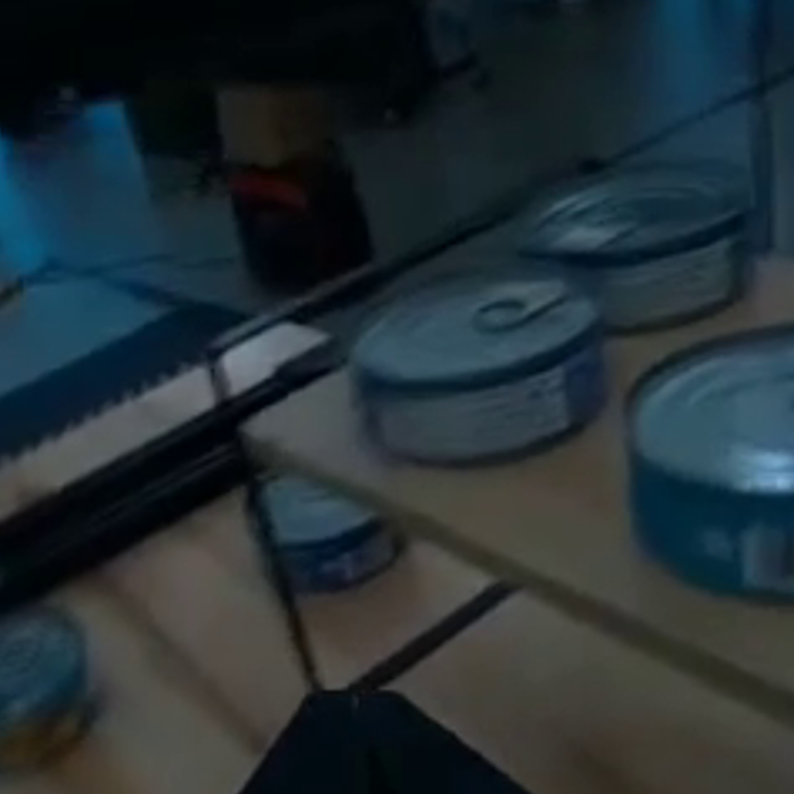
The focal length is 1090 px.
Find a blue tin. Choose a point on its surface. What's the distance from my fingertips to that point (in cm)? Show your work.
Where the fingertips would meet: at (353, 732), depth: about 10.9 cm
Blue tin: at (477, 356), depth: about 33.8 cm
Ahead = object depth - fingertip depth = 33.8 - 10.9 = 22.9 cm
Right of the fingertips: about 6.1 cm
Down from the fingertips: about -7.8 cm
Straight-line distance = sqrt(ahead^2 + right^2 + down^2) = sqrt(22.9^2 + 6.1^2 + (-7.8)^2) = 24.9 cm
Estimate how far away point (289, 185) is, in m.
2.991
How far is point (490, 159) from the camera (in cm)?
354.1
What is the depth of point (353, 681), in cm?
50.1
